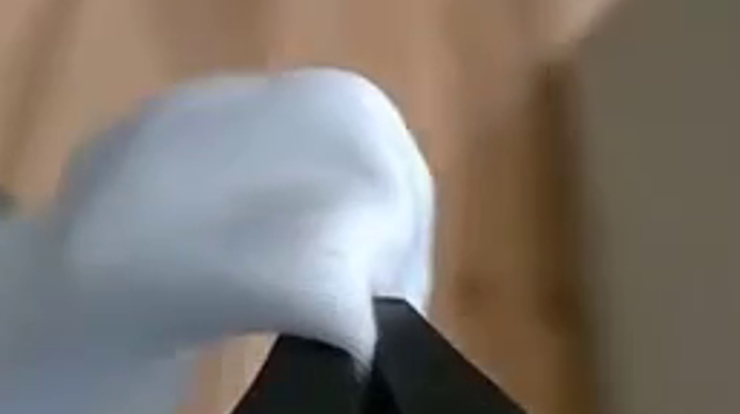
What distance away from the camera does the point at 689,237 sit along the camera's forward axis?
382 millimetres

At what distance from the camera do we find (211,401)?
0.318m

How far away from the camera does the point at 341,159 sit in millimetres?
122

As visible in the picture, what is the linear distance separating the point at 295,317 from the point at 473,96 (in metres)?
0.383

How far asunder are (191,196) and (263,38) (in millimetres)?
312

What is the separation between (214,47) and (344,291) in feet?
1.064

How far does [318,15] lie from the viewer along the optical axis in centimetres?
45.2

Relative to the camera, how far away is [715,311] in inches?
14.10

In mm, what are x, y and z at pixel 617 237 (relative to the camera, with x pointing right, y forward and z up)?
(104, 423, -13)

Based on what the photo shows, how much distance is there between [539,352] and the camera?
0.404m

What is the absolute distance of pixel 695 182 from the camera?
1.270 ft

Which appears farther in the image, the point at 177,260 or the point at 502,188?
the point at 502,188

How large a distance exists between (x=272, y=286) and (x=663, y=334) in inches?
11.92

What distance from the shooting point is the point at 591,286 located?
1.412 ft

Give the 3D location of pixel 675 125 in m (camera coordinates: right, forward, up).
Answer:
(0.124, 0.407, 0.034)

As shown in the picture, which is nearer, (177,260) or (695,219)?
(177,260)

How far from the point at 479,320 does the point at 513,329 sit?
17mm

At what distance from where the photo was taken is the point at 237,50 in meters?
0.415

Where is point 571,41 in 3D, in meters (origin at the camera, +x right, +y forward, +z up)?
(0.103, 0.507, 0.087)

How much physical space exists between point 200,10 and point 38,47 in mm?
82
